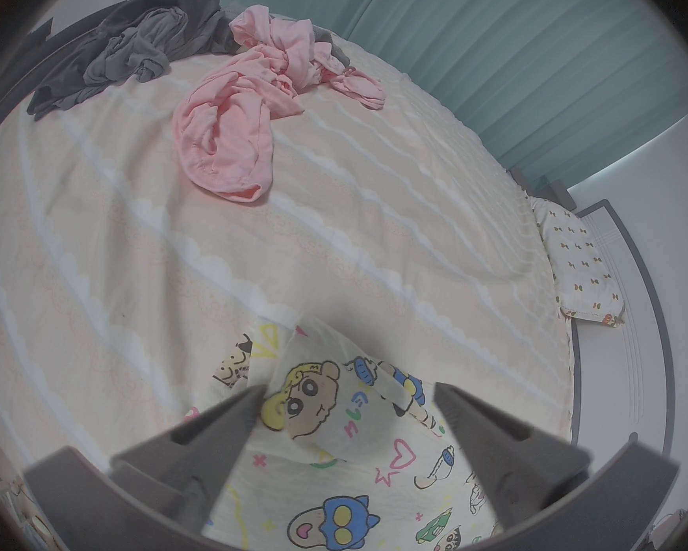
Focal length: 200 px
what depth is the surface at 282,132 at
a: 300 mm
b: 196 mm
b: 196 mm
Need to know the nearer one: the surface at 263,241 or the surface at 241,310.
a: the surface at 263,241
b: the surface at 241,310
b: the surface at 241,310
Depth reading at the surface at 353,147?
a: 237 mm
b: 447 mm
a: 237 mm
